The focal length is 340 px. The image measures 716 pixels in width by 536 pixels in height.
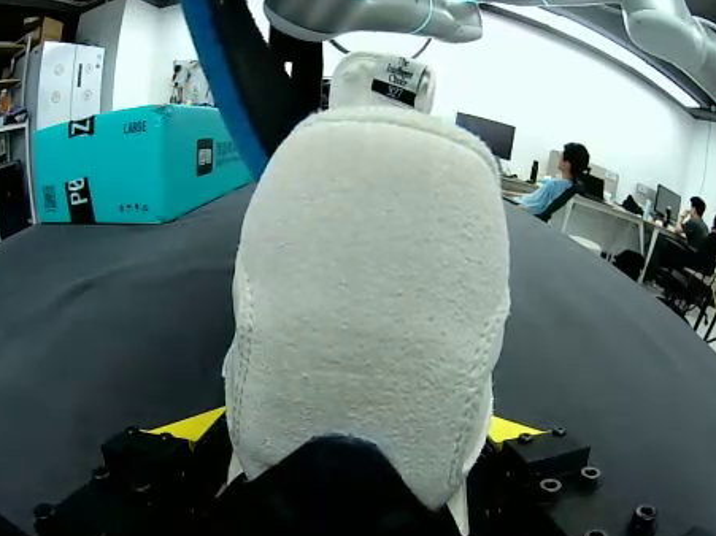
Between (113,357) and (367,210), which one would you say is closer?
(367,210)

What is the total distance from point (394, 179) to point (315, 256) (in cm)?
2.2

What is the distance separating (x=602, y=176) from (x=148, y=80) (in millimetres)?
5042

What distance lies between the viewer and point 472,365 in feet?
0.209

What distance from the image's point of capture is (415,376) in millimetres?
63

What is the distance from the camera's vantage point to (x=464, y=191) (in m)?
0.066

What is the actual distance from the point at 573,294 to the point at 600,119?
12.760 feet

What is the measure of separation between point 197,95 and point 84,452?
369.2cm

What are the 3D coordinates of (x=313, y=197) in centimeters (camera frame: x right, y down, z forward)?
(-0.9, -1.4, 6.7)

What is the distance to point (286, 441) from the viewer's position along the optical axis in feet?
0.208

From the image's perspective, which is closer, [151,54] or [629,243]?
[151,54]

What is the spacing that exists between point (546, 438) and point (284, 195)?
9.2 cm

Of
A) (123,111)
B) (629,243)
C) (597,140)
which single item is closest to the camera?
(123,111)

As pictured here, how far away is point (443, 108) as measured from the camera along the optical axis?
286.3 centimetres

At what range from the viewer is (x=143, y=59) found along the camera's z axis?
98.18 inches

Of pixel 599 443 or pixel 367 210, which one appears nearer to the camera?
pixel 367 210

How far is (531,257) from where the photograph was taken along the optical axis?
1.337 ft

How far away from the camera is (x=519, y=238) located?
49.2 centimetres

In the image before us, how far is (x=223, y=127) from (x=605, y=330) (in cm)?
59.8

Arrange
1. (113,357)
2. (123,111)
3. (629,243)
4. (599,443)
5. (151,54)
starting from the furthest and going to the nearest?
(629,243), (151,54), (123,111), (113,357), (599,443)

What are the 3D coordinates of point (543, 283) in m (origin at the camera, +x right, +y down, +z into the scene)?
(0.202, 0.014, 0.326)

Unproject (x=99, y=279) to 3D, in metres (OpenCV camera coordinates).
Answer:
(-0.222, 0.007, 0.226)

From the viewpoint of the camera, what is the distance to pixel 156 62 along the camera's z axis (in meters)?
2.677
